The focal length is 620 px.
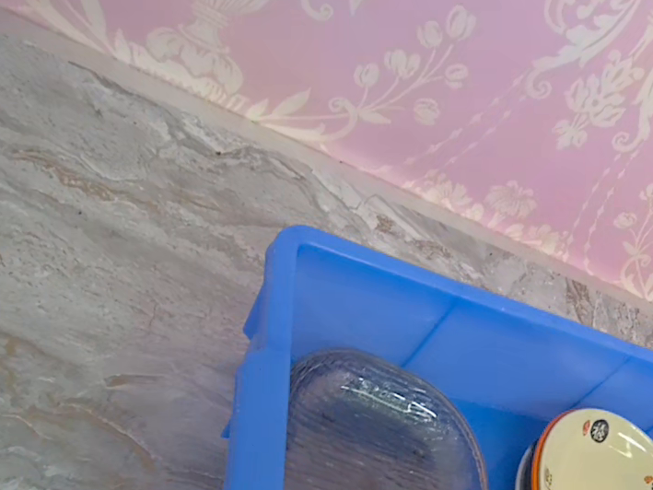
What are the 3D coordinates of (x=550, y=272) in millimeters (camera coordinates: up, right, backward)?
(-23, 220, -588)

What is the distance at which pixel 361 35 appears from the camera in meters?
0.500

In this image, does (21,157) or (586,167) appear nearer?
(21,157)

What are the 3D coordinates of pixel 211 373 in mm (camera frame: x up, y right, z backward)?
(-71, -61, -385)

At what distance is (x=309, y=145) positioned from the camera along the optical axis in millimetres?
555

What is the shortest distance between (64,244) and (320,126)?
0.225 m

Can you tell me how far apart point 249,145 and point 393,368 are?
20.8 cm

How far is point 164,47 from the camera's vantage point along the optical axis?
0.529 metres

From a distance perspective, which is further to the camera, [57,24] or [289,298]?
[57,24]

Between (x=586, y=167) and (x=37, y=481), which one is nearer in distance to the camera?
(x=37, y=481)

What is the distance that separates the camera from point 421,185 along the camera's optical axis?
0.583 meters

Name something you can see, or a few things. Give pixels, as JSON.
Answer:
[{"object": "clear glass plate", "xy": [379, 482]}]

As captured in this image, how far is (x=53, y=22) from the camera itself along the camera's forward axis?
526mm

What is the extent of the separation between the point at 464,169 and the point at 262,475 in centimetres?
38.4

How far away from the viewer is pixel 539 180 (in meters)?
0.569

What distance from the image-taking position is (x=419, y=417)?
39.4 centimetres

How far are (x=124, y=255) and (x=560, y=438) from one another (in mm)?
292

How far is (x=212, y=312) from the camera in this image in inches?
16.19
